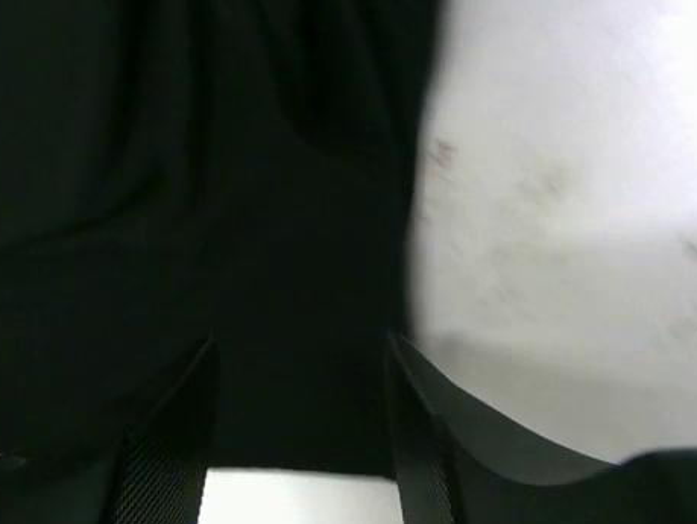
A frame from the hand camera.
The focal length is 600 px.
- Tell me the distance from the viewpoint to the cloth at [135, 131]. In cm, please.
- It's roughly 23.8 cm from the lens.
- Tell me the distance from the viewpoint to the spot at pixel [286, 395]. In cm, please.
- It's roughly 21.6 cm from the lens.
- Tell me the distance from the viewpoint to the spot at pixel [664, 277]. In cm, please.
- It's roughly 14.3 cm from the lens.
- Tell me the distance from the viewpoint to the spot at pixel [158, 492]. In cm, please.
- It's roughly 9.3 cm from the lens.
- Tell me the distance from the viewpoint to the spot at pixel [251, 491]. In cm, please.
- It's roughly 23.5 cm from the lens.
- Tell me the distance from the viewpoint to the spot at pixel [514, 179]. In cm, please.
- It's roughly 15.9 cm from the lens.
